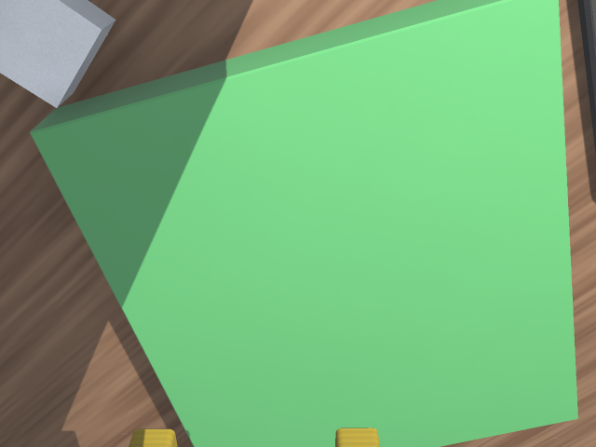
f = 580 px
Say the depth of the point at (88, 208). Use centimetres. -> 22.2 cm
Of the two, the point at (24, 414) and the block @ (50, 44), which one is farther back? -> the point at (24, 414)
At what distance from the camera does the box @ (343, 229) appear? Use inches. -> 9.0 in
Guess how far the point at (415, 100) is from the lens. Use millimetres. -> 205 mm
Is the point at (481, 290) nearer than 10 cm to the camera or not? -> no
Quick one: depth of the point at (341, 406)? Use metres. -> 0.277 m
